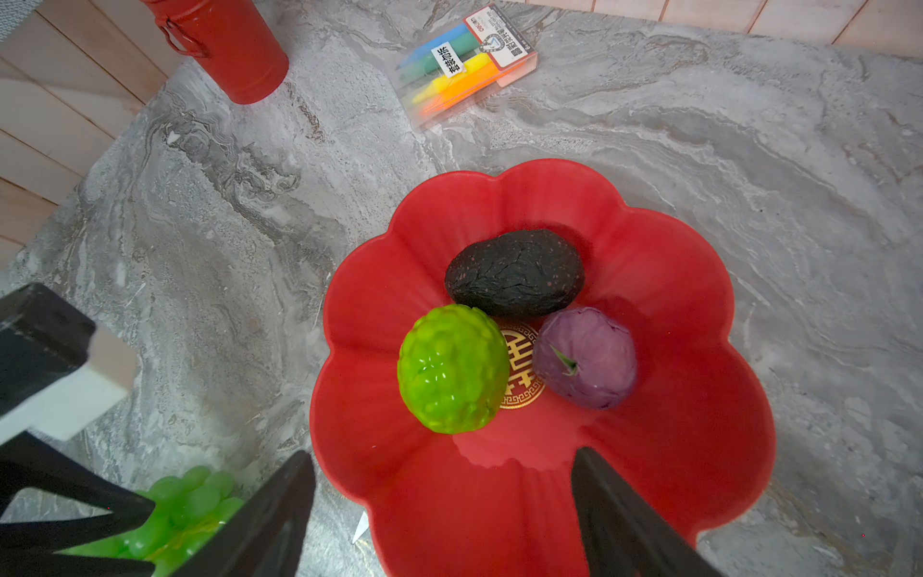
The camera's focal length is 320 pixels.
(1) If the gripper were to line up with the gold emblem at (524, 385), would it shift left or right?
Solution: right
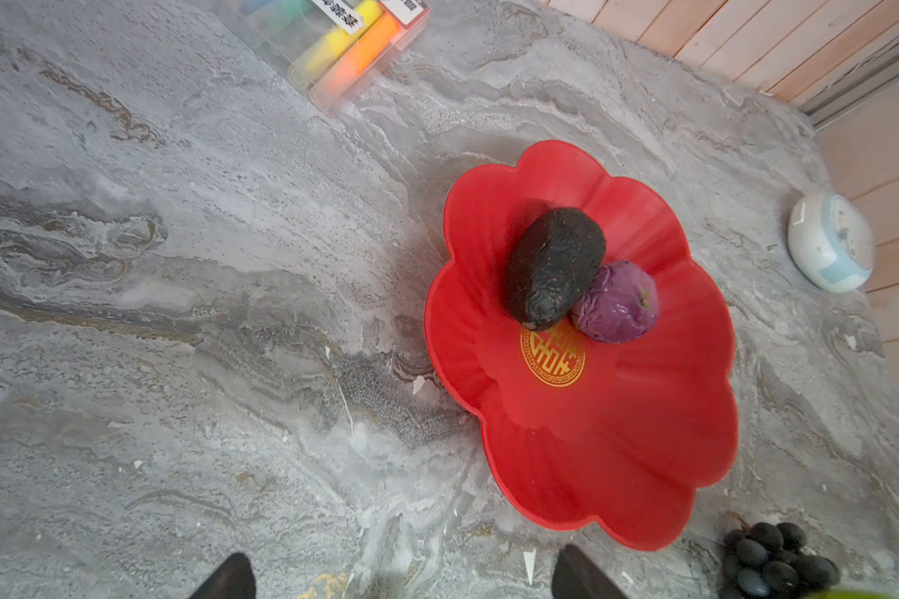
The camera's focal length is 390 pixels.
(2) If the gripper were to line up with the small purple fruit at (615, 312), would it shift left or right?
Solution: right
